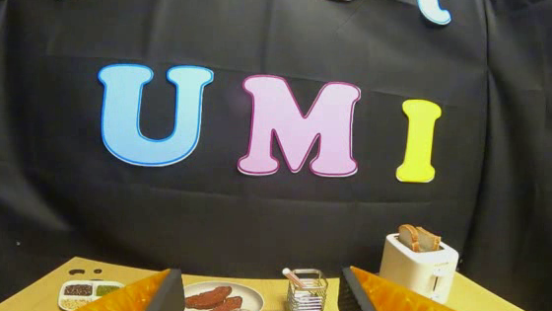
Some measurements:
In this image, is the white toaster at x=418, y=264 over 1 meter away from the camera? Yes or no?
no
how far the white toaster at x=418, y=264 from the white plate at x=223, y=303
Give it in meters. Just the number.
0.425
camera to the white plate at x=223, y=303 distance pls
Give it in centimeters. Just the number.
63.4
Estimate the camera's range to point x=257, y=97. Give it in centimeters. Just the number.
85.7
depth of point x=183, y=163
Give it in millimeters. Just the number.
819
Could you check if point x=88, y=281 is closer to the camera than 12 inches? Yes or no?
no
